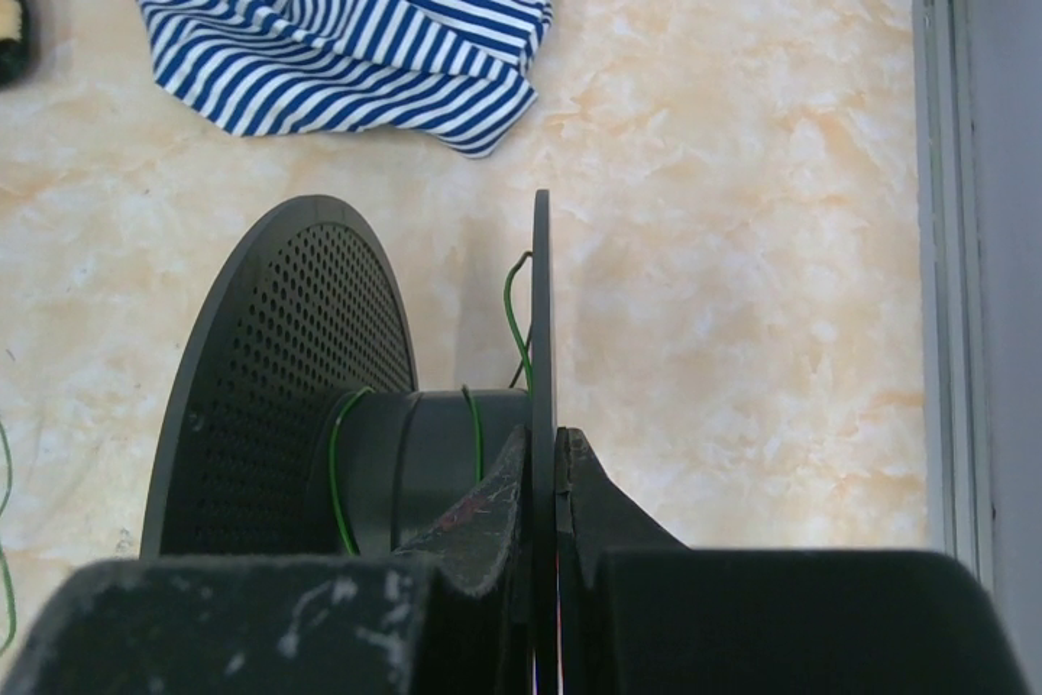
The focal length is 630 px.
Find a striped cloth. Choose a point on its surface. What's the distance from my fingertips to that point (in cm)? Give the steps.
Where the fingertips would meet: at (553, 438), depth ≈ 14.9 cm
Striped cloth: at (282, 65), depth ≈ 33.4 cm
Ahead = object depth − fingertip depth = 33.4 − 14.9 = 18.5 cm
Right of the fingertips ≈ -15.1 cm
Down from the fingertips ≈ -17.4 cm
Straight-line distance = √(ahead² + right² + down²) = √(18.5² + (-15.1)² + (-17.4)²) = 29.5 cm
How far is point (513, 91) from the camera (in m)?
0.35
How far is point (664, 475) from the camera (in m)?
0.36
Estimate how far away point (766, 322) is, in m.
0.38
